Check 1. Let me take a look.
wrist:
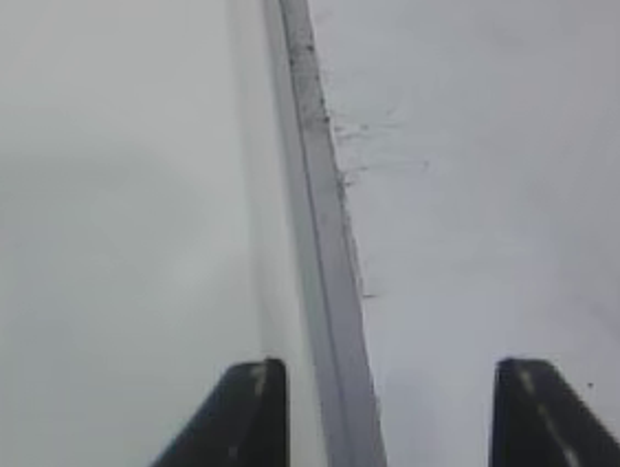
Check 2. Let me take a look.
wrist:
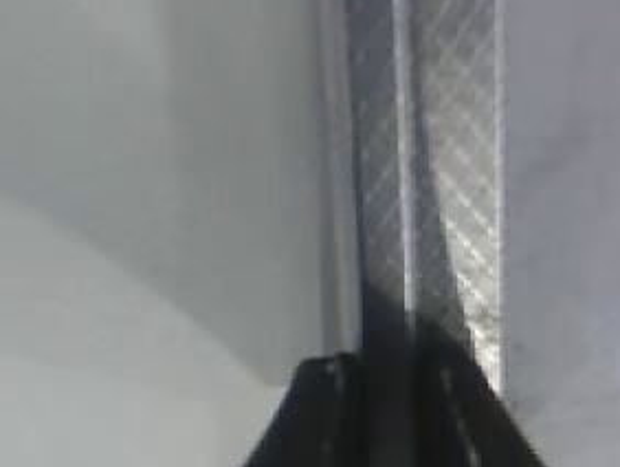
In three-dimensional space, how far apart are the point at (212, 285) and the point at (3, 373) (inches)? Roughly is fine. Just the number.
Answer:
1
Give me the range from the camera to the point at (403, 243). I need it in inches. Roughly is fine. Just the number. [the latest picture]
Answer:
5
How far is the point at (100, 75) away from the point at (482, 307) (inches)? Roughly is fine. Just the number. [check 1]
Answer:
7
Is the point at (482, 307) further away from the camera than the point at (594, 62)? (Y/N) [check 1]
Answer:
N
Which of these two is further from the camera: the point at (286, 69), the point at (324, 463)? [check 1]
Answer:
point at (286, 69)
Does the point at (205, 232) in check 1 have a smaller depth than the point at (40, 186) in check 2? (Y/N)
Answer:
N
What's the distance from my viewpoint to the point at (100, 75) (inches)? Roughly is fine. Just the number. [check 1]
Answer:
17
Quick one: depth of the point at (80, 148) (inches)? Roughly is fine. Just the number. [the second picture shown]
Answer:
5
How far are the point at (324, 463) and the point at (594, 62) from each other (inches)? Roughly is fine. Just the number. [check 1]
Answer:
8
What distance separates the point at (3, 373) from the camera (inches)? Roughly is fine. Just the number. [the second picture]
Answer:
5
